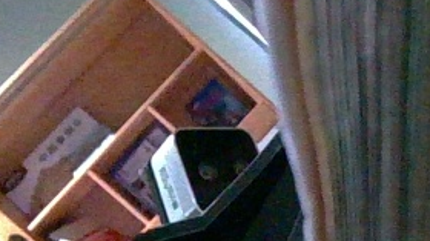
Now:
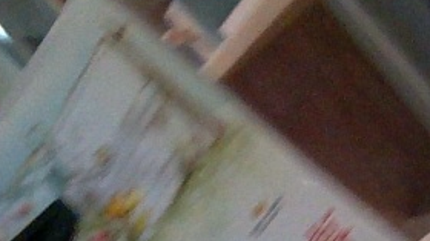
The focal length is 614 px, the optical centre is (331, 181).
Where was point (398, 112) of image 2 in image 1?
out of view
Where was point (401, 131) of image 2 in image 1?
out of view
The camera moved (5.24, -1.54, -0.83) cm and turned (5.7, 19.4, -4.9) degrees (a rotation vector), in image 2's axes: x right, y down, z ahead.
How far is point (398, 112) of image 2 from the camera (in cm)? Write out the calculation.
Match in image 1: out of view, so can't triangulate
Depth by eye ~ 92.2 cm
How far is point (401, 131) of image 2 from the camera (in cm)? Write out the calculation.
Match in image 1: out of view, so can't triangulate
Depth by eye ~ 91.9 cm
